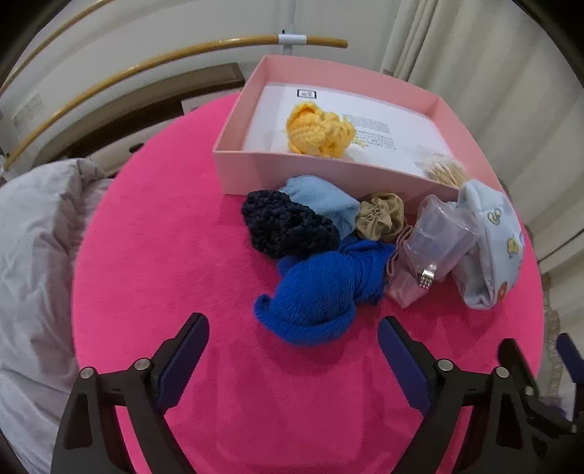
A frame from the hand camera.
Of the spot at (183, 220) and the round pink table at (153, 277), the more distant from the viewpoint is the spot at (183, 220).
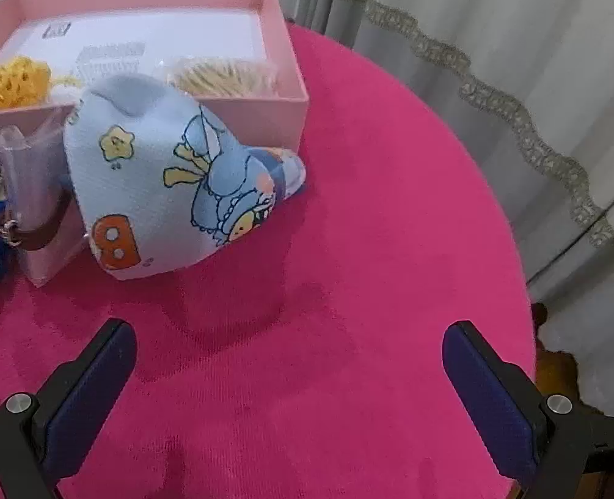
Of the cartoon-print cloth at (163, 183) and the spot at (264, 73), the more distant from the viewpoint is the spot at (264, 73).
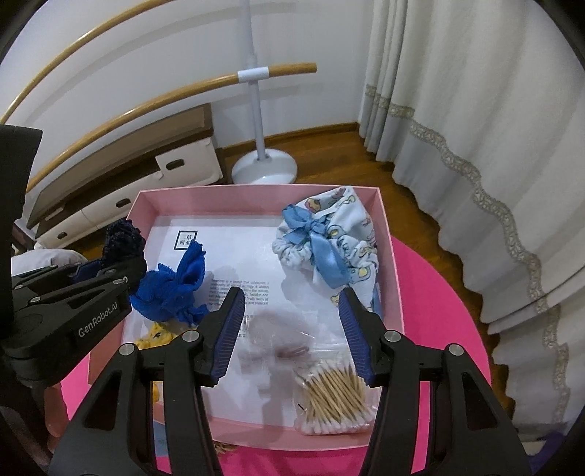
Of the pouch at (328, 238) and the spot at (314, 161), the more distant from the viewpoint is the spot at (314, 161).
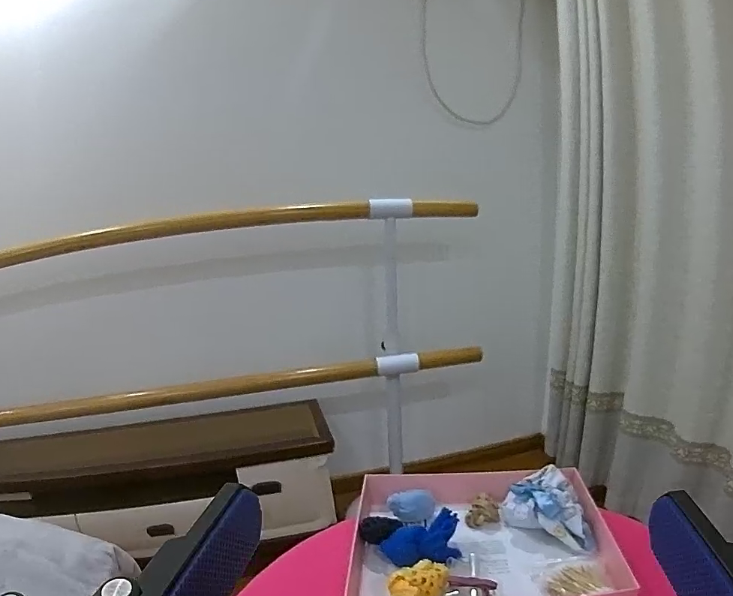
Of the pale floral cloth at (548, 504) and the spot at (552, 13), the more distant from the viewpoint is the spot at (552, 13).
